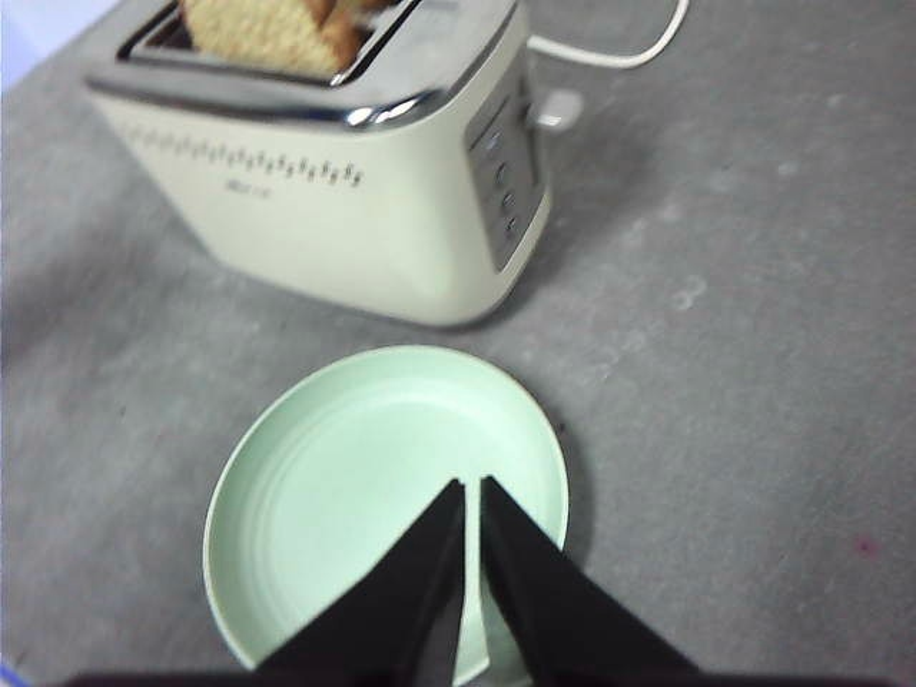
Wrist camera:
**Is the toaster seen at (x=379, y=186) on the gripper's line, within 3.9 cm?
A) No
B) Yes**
A

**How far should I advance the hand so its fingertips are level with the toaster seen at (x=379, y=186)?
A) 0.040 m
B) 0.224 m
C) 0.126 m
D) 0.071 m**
B

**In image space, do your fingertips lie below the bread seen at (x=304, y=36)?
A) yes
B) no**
A

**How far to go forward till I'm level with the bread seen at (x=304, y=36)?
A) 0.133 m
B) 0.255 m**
B

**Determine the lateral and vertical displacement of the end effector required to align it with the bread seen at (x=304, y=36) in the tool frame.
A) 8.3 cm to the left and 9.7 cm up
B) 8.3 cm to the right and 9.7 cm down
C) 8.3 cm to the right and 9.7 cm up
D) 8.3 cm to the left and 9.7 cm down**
A

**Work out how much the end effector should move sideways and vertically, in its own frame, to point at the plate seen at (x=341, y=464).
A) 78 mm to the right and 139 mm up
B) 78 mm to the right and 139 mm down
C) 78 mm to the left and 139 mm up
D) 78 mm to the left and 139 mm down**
D

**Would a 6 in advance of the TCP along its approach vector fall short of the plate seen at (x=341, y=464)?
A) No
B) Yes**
B

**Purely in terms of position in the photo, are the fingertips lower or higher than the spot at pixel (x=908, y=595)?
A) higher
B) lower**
A

